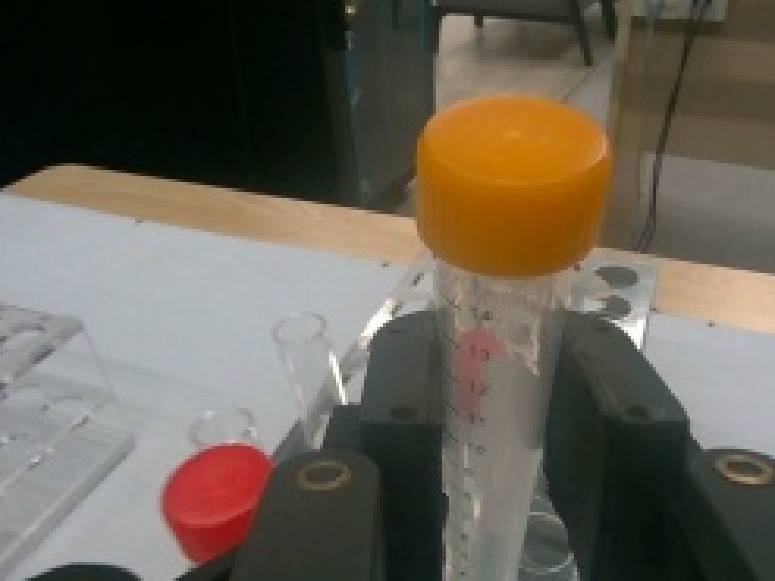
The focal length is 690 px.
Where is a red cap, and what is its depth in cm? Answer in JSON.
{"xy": [218, 482], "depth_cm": 12.1}
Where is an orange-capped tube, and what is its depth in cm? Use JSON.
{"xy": [513, 149], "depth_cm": 6.4}
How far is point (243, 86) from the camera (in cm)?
138.6
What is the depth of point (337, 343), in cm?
37.7
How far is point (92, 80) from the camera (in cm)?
117.1
